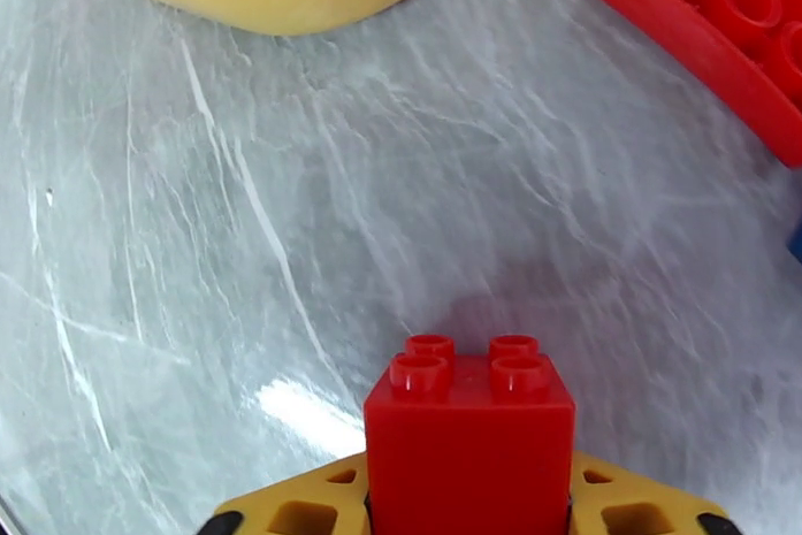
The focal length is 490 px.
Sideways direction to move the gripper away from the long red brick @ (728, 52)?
left
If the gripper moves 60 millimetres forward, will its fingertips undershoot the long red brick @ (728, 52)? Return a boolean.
false
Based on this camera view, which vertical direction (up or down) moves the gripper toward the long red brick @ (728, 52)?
up
